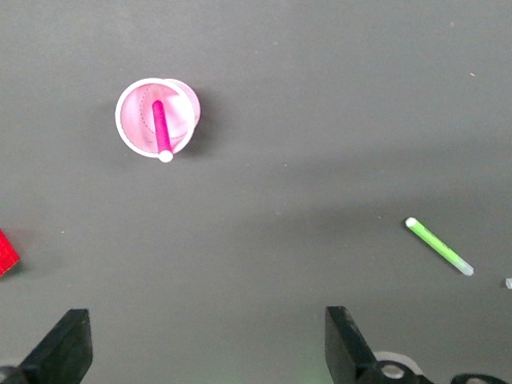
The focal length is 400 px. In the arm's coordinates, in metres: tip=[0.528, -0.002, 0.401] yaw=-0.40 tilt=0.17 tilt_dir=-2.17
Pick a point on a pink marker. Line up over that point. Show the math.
Pink marker: pixel (163, 144)
Going straight down, the gripper lands at: (237, 153)
Error right in the picture: about -0.080 m
Error up in the picture: about 0.032 m
Picture right, in the arm's axes = (cos(yaw), sin(yaw)) = (cos(-0.40), sin(-0.40)) = (0.921, -0.389)
Picture up, in the arm's axes = (-sin(yaw), cos(yaw)) = (0.389, 0.921)
Move = error right * picture right + error up * picture up = -0.080 * (0.921, -0.389) + 0.032 * (0.389, 0.921) = (-0.061, 0.061) m
Target = tip + move = (0.528, -0.002) + (-0.061, 0.061) = (0.467, 0.059) m
Length of the move = sqrt((-0.061)^2 + 0.061^2) = 0.086 m
Lined up already (within 0.02 m)? 0.086 >= 0.02, so no
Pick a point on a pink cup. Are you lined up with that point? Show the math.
Pink cup: pixel (136, 113)
Going straight down, the gripper lands at: (237, 153)
Error right in the picture: about -0.127 m
Error up in the picture: about 0.061 m
Picture right, in the arm's axes = (cos(yaw), sin(yaw)) = (cos(-0.40), sin(-0.40)) = (0.921, -0.389)
Picture up, in the arm's axes = (-sin(yaw), cos(yaw)) = (0.389, 0.921)
Move = error right * picture right + error up * picture up = -0.127 * (0.921, -0.389) + 0.061 * (0.389, 0.921) = (-0.093, 0.106) m
Target = tip + move = (0.528, -0.002) + (-0.093, 0.106) = (0.435, 0.104) m
Length of the move = sqrt((-0.093)^2 + 0.106^2) = 0.141 m
Lined up (within 0.02 m)? 0.141 >= 0.02, so no
